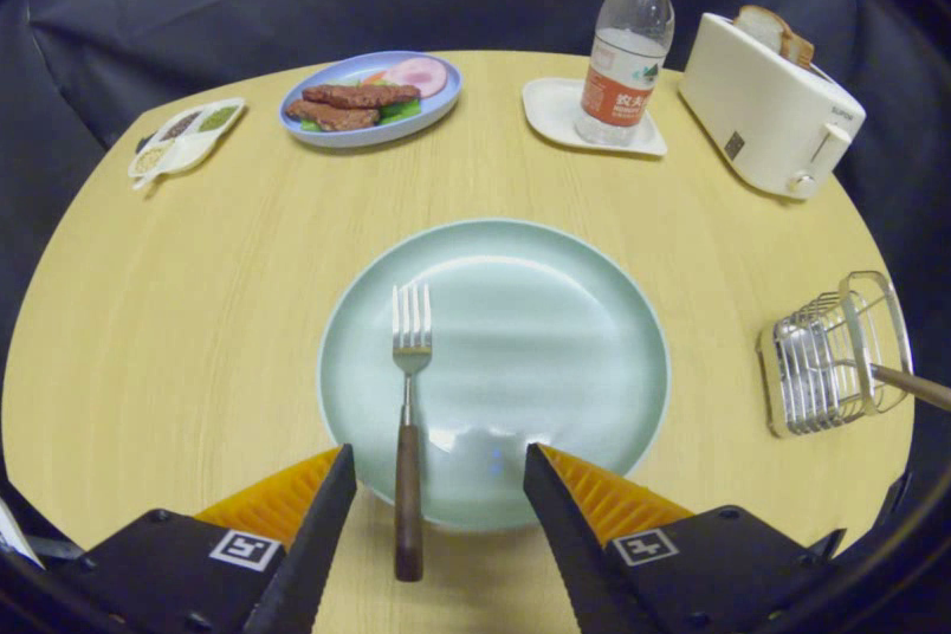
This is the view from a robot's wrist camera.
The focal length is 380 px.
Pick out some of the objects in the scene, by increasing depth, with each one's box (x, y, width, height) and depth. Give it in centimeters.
- light green plate: [318, 219, 353, 312]; 23.1 cm
- fork with wooden handle: [392, 283, 40, 299]; 24.6 cm
- white square plate: [522, 78, 145, 79]; 36.1 cm
- blue oval plate: [278, 51, 184, 97]; 40.6 cm

